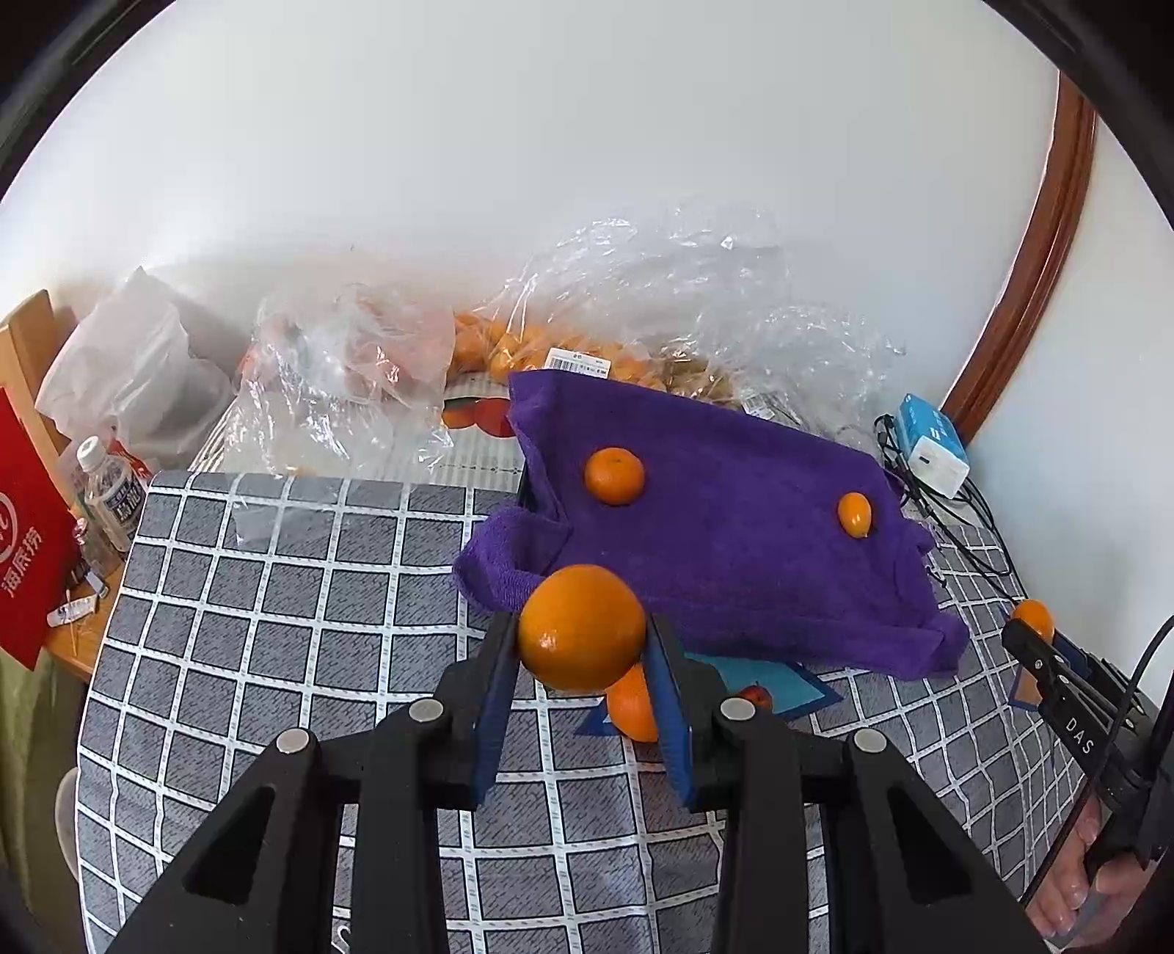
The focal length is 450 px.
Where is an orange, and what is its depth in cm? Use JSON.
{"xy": [580, 627], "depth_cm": 10.3}
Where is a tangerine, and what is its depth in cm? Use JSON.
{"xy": [629, 707], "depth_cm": 19.7}
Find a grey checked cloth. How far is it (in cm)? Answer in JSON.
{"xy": [332, 621], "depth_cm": 21.9}
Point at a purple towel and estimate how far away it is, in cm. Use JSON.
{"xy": [731, 541], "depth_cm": 31.4}
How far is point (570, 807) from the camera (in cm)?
18.2
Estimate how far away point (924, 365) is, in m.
0.504
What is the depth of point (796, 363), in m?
0.426
